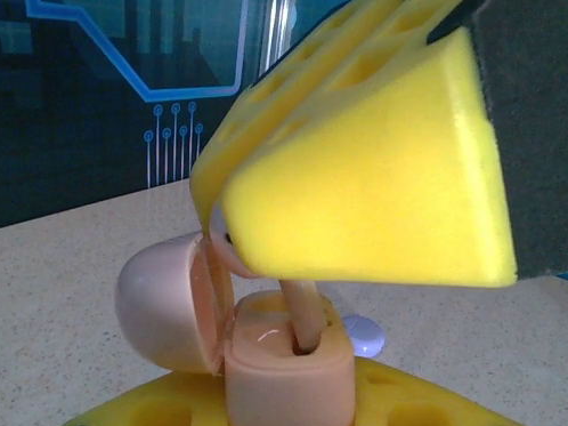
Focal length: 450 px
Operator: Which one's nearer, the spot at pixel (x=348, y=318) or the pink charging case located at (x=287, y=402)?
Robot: pink charging case located at (x=287, y=402)
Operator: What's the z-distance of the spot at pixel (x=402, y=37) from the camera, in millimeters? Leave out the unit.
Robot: 62
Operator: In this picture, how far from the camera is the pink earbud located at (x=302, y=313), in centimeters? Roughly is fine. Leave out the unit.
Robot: 7
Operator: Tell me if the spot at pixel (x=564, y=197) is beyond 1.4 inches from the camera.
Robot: yes
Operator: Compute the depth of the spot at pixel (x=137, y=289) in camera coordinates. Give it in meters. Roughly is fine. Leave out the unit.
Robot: 0.06
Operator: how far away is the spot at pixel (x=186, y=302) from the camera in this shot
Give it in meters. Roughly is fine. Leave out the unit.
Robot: 0.06
